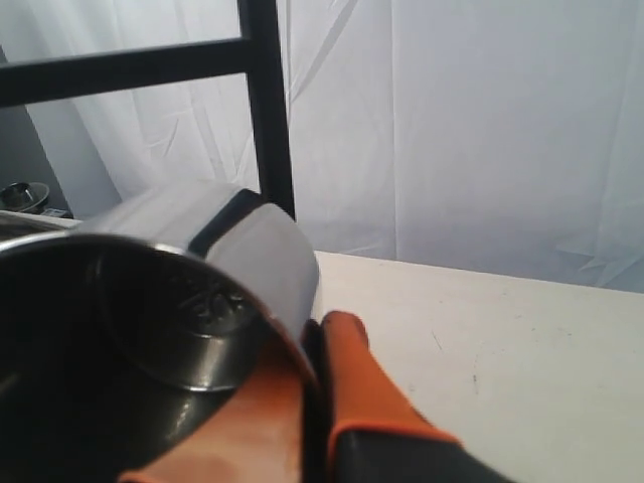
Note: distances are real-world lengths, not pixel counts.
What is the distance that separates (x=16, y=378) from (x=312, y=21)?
0.58 m

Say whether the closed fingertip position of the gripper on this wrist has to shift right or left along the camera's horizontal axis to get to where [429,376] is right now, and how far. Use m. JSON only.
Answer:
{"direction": "right", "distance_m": 0.101}

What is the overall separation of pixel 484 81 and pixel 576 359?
1.019 ft

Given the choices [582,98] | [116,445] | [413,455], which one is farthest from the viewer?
[582,98]

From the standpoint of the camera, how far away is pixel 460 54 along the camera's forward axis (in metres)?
0.57

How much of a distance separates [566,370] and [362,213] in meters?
0.34

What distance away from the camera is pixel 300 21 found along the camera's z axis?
626 mm

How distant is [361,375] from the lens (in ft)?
0.28

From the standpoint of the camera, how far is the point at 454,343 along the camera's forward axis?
19.61 inches

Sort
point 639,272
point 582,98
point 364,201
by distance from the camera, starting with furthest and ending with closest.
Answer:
1. point 364,201
2. point 639,272
3. point 582,98

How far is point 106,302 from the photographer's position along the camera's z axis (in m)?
0.15

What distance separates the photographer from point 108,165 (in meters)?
0.89

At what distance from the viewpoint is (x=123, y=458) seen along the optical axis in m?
0.14

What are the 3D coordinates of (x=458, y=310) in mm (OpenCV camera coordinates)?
(151, 98, 545)

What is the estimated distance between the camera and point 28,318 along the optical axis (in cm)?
12.5

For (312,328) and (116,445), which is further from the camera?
(116,445)

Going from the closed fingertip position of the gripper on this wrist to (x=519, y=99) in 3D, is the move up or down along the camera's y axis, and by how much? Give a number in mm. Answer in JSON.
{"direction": "up", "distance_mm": 169}

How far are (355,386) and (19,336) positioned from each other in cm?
9.0

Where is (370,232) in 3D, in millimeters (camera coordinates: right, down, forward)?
(74, 17, 728)

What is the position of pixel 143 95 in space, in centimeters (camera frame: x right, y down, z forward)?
(-27.8, -19.8, 78.3)

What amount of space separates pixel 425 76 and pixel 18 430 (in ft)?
1.83

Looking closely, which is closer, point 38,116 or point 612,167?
point 612,167

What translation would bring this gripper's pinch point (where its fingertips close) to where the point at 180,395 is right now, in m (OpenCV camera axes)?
(-0.042, 0.021, 0.032)

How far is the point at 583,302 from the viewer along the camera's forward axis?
1.781 ft

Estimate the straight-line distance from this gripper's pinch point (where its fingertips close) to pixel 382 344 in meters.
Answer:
0.40

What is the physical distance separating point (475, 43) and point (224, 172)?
41.3cm
